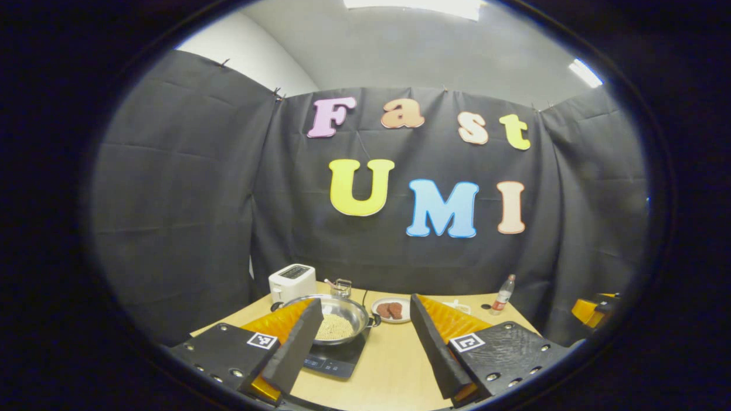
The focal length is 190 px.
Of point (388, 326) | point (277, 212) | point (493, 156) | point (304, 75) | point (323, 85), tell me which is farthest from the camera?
point (323, 85)

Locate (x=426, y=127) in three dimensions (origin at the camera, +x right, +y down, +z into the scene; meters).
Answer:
(0.321, -0.470, 0.880)

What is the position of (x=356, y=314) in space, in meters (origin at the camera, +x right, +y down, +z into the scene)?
(-0.033, 0.429, 0.549)

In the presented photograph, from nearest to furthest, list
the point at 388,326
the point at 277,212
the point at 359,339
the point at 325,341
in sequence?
the point at 325,341 < the point at 359,339 < the point at 388,326 < the point at 277,212

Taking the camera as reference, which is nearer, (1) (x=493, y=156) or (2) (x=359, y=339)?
(2) (x=359, y=339)

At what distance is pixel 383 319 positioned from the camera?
58.7 centimetres

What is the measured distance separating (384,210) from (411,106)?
678 mm

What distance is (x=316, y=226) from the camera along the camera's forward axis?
0.982 meters

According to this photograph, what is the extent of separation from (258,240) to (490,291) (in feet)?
4.838

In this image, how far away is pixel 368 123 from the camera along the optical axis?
937 mm

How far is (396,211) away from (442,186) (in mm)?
272

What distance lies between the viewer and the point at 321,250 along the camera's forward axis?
38.42 inches

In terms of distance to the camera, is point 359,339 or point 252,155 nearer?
point 359,339

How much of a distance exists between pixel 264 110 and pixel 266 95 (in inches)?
9.33

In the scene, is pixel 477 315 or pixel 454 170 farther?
pixel 454 170

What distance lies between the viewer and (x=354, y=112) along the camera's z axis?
952 millimetres

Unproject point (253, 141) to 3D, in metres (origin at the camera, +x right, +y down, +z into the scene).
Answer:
(-0.776, -0.502, 1.060)

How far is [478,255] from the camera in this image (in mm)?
822

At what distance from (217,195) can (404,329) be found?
1.244 metres

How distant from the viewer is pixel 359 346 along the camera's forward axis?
42.3 centimetres

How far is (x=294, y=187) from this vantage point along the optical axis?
3.310ft

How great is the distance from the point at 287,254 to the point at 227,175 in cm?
69.0

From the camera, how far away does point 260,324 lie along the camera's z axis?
0.267ft
